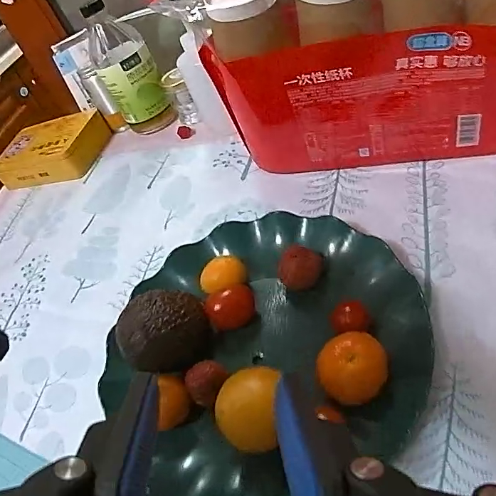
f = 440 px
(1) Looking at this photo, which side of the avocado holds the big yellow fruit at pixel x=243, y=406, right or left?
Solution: right
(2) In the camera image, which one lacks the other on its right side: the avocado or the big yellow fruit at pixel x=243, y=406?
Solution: the big yellow fruit
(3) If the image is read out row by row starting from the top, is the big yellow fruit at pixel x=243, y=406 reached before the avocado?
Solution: no
